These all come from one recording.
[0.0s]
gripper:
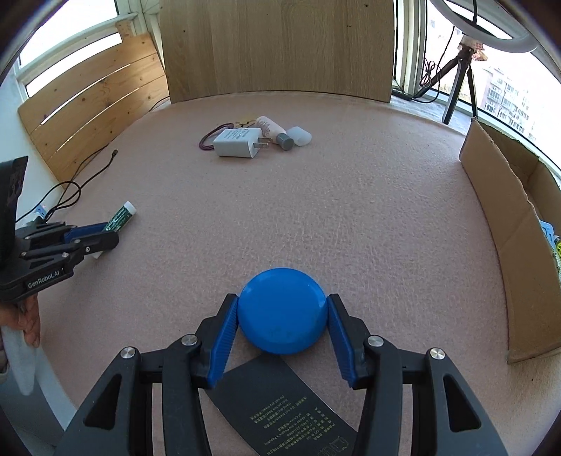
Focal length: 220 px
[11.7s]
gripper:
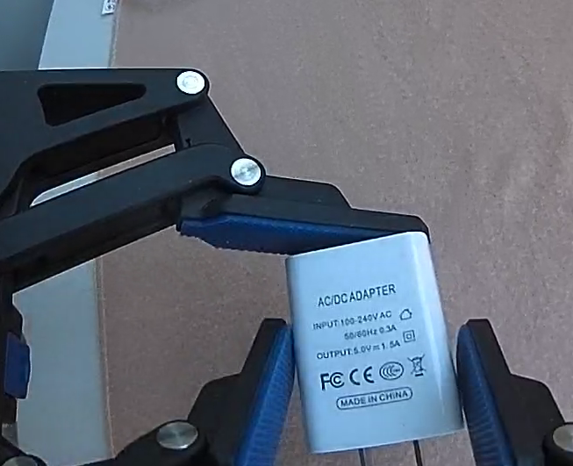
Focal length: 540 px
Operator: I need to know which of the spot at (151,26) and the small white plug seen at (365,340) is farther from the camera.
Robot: The spot at (151,26), by depth.
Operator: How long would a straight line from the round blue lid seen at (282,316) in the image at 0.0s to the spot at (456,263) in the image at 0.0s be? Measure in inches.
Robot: Around 5.5 inches.
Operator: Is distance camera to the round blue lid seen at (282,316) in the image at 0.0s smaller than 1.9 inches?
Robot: Nope
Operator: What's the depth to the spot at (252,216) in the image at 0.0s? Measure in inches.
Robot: 6.9 inches, roughly.
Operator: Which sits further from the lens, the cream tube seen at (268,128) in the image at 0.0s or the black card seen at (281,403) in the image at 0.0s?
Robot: Probably the cream tube.
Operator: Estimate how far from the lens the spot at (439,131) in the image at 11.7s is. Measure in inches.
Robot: Roughly 7.8 inches.
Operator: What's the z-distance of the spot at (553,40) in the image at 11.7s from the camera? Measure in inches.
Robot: Roughly 7.7 inches.
